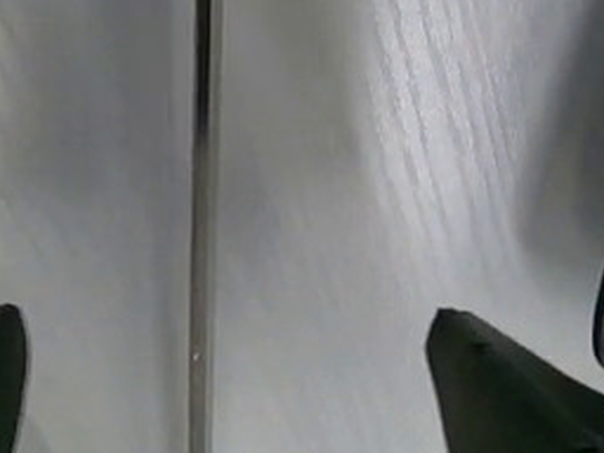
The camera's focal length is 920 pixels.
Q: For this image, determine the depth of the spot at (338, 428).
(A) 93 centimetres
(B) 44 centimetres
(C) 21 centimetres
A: (C)
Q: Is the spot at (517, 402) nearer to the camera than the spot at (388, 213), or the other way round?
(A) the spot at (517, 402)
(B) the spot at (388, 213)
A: (A)
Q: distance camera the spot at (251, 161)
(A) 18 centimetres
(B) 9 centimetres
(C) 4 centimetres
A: (A)
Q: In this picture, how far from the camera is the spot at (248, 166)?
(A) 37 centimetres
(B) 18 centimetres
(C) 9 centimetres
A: (B)
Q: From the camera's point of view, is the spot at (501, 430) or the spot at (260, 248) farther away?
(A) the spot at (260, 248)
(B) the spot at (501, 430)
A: (A)
